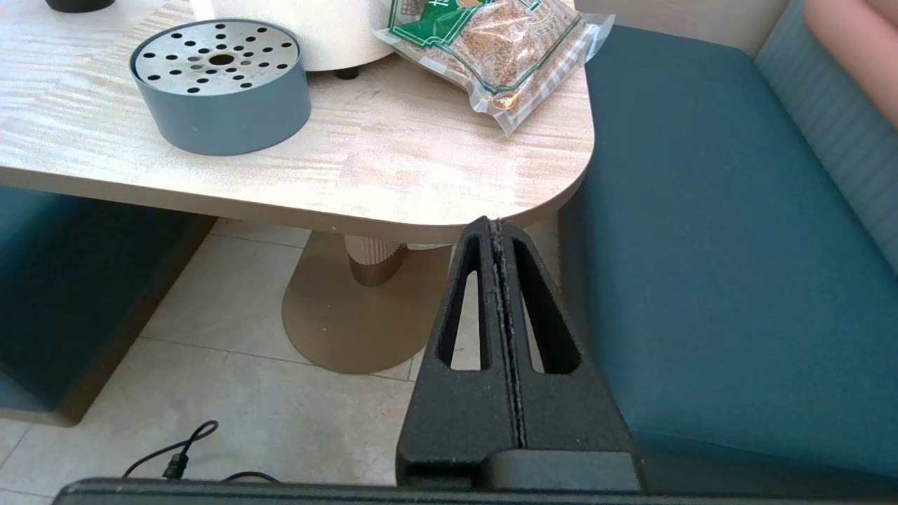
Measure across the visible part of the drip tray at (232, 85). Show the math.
True span ≈ 11.1 cm
Opposite edges: (144, 100), (305, 73)
Apparent span = √((305 − 144)² + (100 − 73)²) = 163 px
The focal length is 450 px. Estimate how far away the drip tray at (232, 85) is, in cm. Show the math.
Distance = focal length × true span ÷ apparent span = 450 × 11.1 ÷ 163 = 30.6 cm
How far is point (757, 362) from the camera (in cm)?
59.2
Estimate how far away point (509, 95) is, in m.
0.363
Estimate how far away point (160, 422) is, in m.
0.872
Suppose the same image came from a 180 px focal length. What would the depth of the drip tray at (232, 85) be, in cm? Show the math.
Distance = focal length × true span ÷ apparent span = 180 × 11.1 ÷ 163 = 12.3 cm
